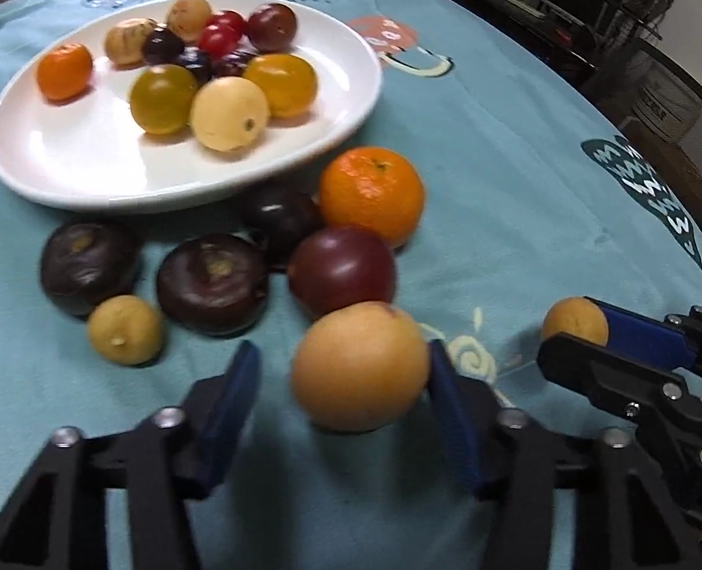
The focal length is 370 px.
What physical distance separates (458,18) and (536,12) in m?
0.856

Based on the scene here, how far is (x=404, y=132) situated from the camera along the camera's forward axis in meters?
0.219

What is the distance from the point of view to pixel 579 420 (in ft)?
0.440

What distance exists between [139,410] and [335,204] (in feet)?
0.355

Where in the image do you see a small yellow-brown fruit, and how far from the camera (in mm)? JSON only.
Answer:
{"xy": [574, 322], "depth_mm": 111}

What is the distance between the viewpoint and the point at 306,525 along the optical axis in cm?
10.1

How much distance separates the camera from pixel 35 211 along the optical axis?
13.7 cm

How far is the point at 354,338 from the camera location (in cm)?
9.7

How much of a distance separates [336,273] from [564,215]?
168 millimetres

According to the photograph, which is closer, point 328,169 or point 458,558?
point 458,558

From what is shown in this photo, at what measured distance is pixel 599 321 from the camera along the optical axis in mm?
112

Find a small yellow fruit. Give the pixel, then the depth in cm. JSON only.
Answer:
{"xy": [125, 329], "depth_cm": 10.5}

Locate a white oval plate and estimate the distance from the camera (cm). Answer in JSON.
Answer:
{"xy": [64, 154], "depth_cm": 15.2}

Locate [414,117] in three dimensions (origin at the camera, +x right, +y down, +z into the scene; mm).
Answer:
(44, -113, 230)

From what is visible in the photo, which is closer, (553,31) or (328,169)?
(328,169)

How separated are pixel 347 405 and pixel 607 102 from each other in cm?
130.0

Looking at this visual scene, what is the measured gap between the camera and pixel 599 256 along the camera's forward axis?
18.9 cm

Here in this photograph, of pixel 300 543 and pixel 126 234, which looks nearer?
pixel 300 543

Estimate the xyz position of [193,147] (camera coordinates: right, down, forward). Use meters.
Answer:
(-0.083, -0.071, 0.171)

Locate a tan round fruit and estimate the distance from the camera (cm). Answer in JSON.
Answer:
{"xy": [359, 367], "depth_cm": 9.5}

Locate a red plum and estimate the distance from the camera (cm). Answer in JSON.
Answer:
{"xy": [341, 270], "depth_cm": 11.9}

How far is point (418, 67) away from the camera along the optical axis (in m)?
0.270
